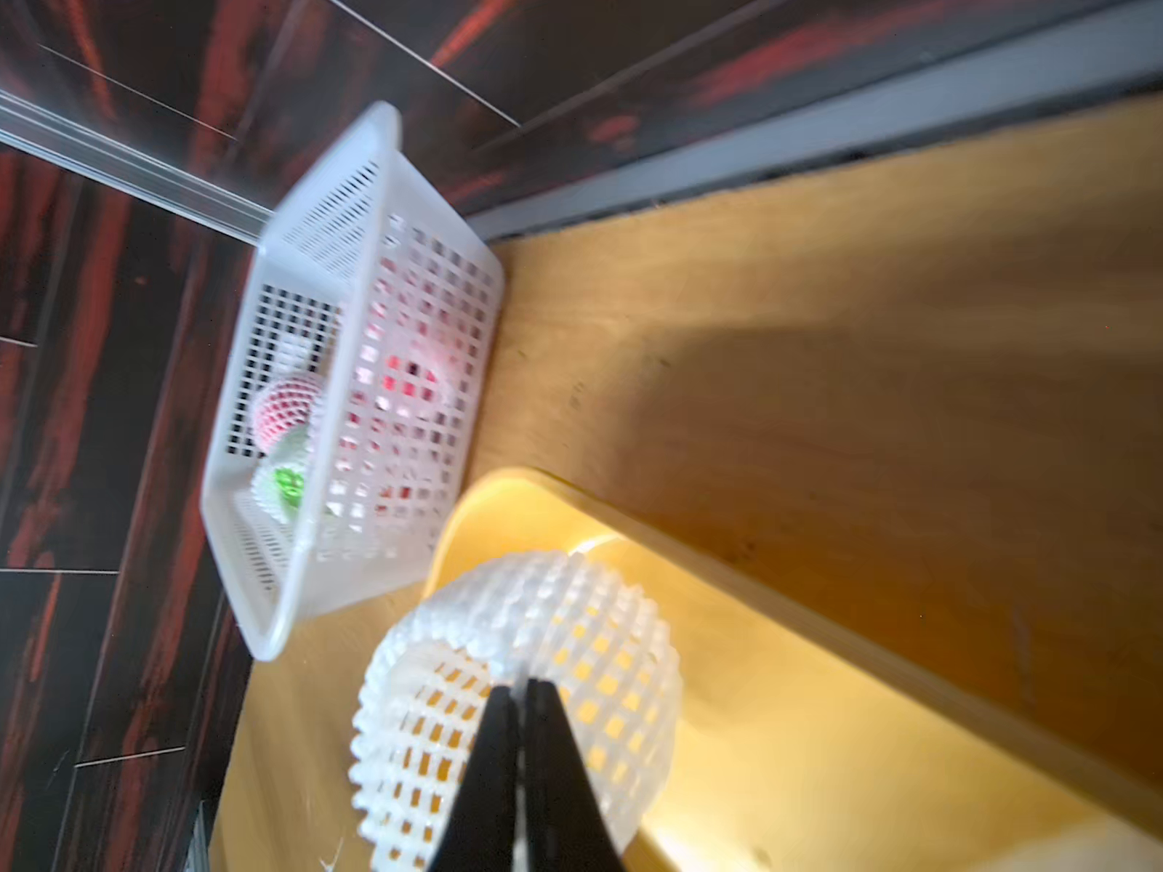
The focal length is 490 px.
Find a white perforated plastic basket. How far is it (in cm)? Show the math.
Position in the image: (373, 295)
Opposite edges: (299, 616), (405, 159)
Size in the image = √((405 − 299)² + (616 − 159)²) = 469 px
Actual size ≈ 21.1 cm
Distance from the camera = focal length × actual size / size in the image = 490 × 21.1 / 469 = 22.0 cm
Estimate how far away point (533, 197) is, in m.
0.336
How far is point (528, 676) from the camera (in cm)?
9.2
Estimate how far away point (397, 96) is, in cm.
26.2
